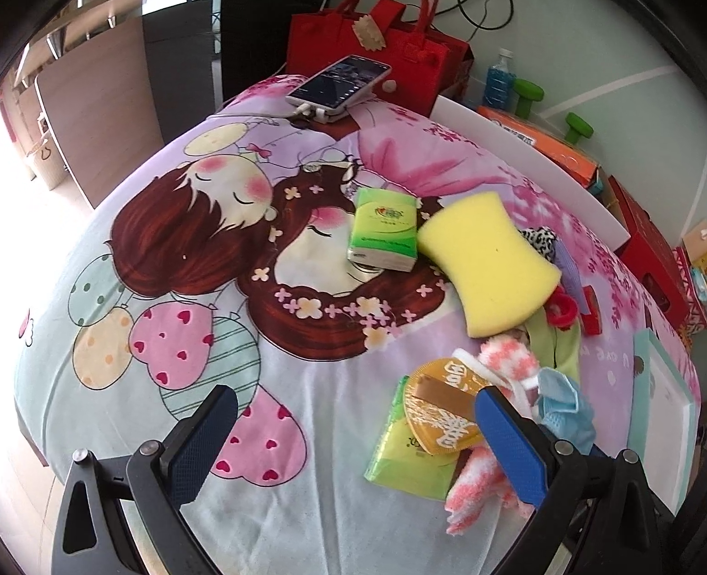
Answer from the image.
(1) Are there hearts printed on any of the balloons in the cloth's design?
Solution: Yes, some of the pink balloons have hearts on them.
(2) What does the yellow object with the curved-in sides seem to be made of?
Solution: It seems to be made of sponge foam.
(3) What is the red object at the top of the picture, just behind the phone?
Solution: A red handbag
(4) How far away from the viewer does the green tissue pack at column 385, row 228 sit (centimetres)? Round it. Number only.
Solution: 20
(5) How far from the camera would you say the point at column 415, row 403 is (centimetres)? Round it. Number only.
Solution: 13
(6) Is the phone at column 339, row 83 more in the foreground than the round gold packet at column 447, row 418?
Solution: no
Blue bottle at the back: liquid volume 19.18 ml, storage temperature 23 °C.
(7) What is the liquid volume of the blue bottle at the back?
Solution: 19.18 ml
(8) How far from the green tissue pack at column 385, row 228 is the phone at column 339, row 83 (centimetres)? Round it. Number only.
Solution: 26
